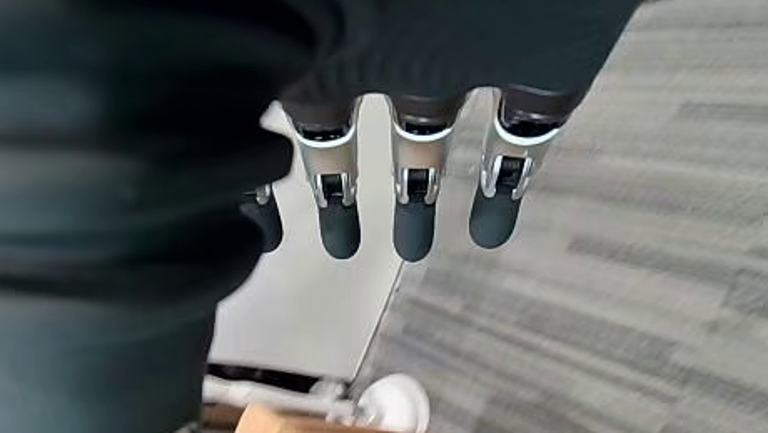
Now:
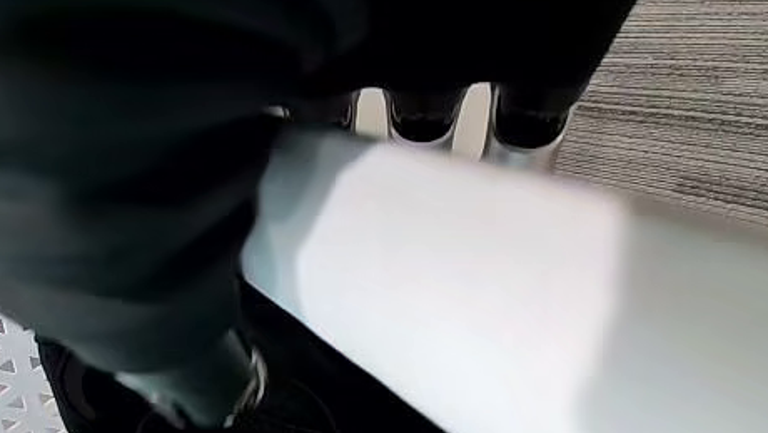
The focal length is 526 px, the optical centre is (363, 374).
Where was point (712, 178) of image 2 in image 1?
[592, 243]
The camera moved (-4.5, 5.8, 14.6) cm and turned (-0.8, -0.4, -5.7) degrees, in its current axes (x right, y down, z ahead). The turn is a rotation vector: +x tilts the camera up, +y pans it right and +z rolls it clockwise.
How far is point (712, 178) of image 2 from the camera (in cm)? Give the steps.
Match in image 1: (592, 243)
Lens distortion: small
Corrected for the turn = (592, 243) rotated by (0.8, 0.4, 5.7) degrees = (609, 259)
Shift in x = 609 - 712 = -103 px
Pixels from centre = 609 - 363 = 246 px
Depth = (focal length × move right - pixels from centre × move ahead) / shift = (526 × (-4.5) - 246 × 14.6) / (-103) = (-2367 - 3591.6) / (-103) = -5958.6 / (-103) = 57.9 cm
